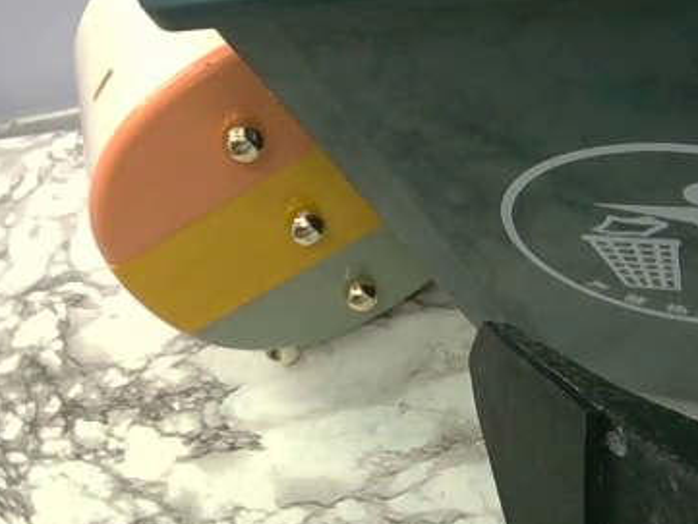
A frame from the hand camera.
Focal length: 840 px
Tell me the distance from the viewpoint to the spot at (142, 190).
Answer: Depth: 44.3 centimeters.
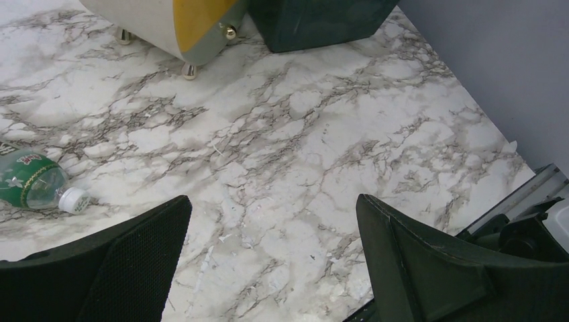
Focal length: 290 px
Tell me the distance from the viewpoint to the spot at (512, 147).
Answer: Depth: 61.7 centimeters.
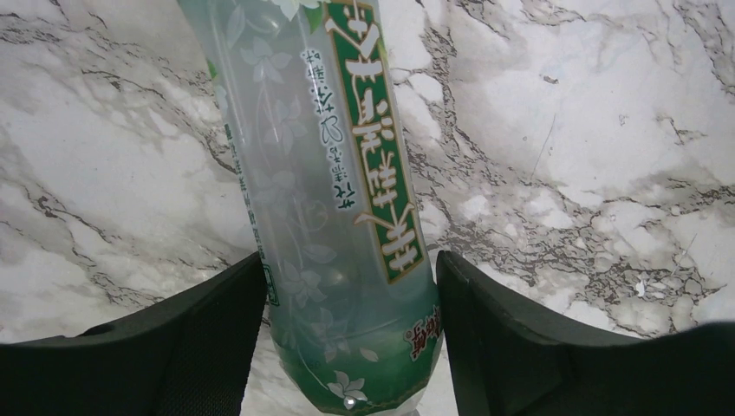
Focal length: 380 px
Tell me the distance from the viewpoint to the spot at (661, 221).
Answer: Depth: 20.5 centimeters.
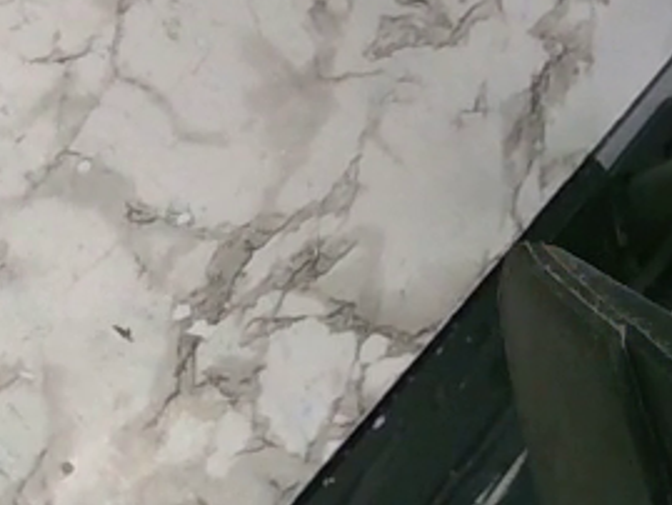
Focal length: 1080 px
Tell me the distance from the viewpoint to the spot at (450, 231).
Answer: Depth: 51.1 centimeters.
